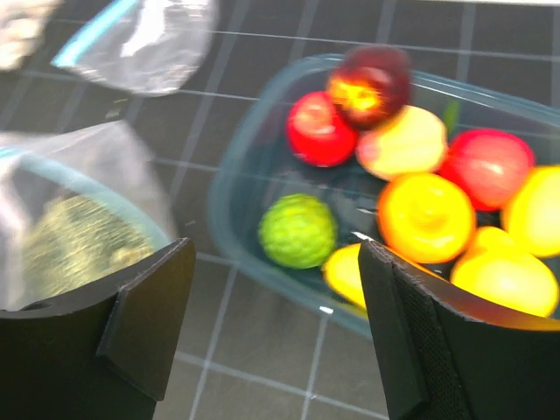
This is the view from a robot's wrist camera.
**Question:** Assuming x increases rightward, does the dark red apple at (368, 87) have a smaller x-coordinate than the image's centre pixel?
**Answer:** no

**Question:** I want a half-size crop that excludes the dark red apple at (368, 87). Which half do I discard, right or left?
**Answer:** right

